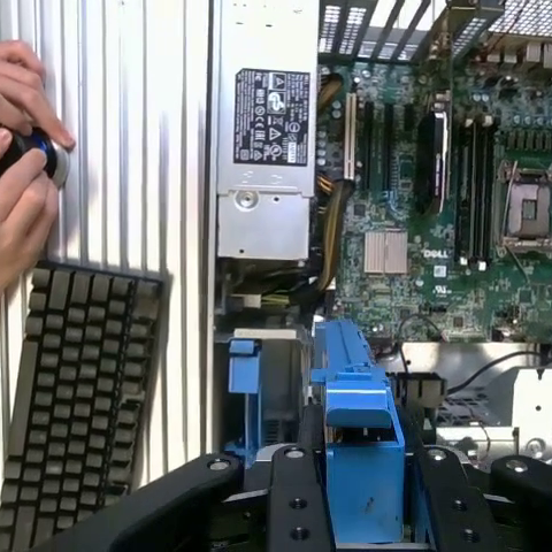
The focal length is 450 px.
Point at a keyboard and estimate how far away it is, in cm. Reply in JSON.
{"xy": [74, 391], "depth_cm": 44.5}
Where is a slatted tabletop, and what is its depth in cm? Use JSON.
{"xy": [183, 173], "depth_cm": 47.5}
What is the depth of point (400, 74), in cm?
46.7
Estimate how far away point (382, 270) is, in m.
0.466
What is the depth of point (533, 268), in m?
0.489
